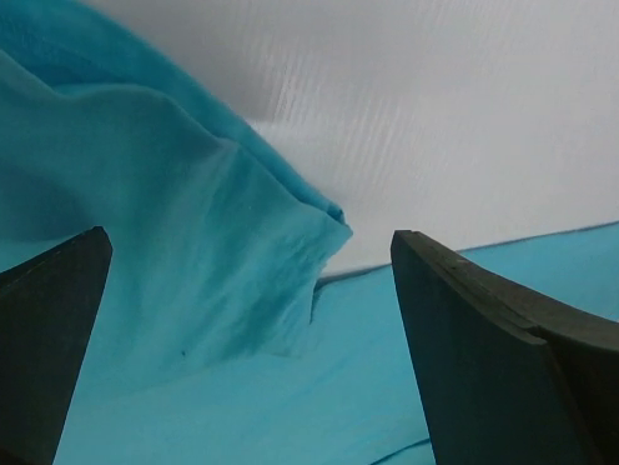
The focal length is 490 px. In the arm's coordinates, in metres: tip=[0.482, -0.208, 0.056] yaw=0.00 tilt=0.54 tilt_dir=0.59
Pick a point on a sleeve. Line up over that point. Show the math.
Sleeve: at (160, 238)
Where the gripper would land: (219, 195)
Gap right in the picture ≈ -0.022 m
Gap up in the picture ≈ -0.012 m
Picture right, in the arm's axes = (cos(yaw), sin(yaw)) = (cos(0.00), sin(0.00)) = (1.000, 0.000)
Picture up, in the arm's axes = (-sin(yaw), cos(yaw)) = (0.000, 1.000)
Move = gap right × picture right + gap up × picture up = -0.022 × (1.000, 0.000) + (-0.012) × (0.000, 1.000) = (-0.022, -0.012) m
New position = tip + move = (0.482, -0.208) + (-0.022, -0.012) = (0.460, -0.220) m
Length of the move = √((-0.022)² + (-0.012)²) = 0.025 m
Lined up before moving (within 0.02 m)? 0.025 ≥ 0.02, so no
